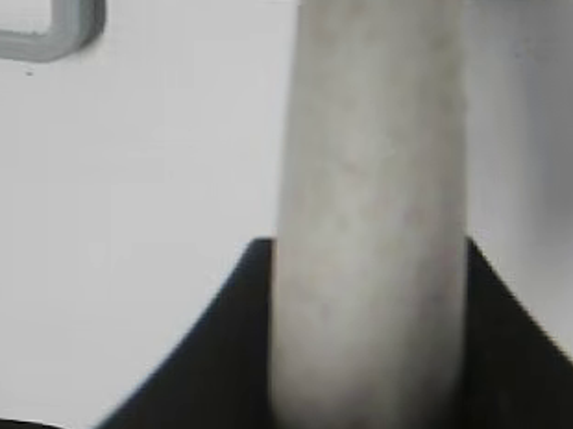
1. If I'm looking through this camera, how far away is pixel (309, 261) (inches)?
3.1
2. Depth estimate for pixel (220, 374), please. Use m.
0.088
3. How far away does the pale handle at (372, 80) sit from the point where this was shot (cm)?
7.7
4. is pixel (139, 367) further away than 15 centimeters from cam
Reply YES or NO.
YES.
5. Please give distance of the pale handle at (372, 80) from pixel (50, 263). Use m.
0.230
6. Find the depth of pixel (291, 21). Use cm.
24.4
